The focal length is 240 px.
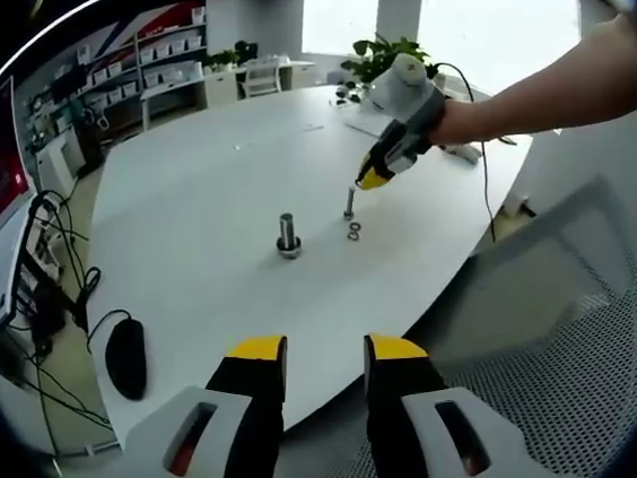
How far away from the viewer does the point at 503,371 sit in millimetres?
162

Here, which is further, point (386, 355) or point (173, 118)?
point (173, 118)

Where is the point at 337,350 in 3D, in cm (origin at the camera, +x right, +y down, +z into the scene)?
(2.1, 13.1, 25.8)

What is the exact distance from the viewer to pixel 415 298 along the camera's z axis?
30.6 centimetres

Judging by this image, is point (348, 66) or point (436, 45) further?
point (436, 45)

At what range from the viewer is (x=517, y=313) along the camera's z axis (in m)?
0.200

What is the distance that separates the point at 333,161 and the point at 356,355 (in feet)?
1.464

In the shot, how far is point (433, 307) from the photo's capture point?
0.307 metres

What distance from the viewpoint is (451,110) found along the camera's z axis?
227 mm

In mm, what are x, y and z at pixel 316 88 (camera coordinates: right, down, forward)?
(-12, -886, 1216)

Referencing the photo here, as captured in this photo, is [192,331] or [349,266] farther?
[349,266]

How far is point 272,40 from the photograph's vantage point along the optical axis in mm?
3976

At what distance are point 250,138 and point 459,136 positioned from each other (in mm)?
593

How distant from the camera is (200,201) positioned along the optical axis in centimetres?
44.2

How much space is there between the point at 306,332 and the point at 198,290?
0.538ft

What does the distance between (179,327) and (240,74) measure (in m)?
3.524

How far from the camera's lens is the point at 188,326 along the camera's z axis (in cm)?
26.6
